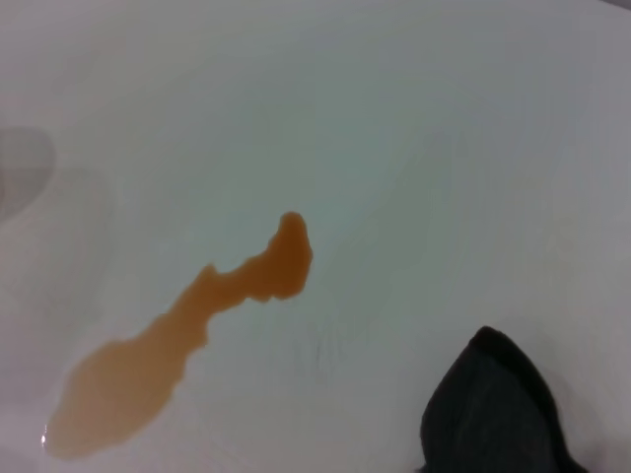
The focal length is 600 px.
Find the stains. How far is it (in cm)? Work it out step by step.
Pixel: (178, 340)
Edge pixels: (45, 445), (309, 243)
Size in the image = sqrt((309 - 45)^2 + (445 - 243)^2) = 332 px
True size ≈ 15.1 cm
Distance from the camera = focal length * true size / size in the image = 600 * 15.1 / 332 = 27.3 cm
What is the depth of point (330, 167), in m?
0.327
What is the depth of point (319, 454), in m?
0.247
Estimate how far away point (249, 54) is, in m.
0.387
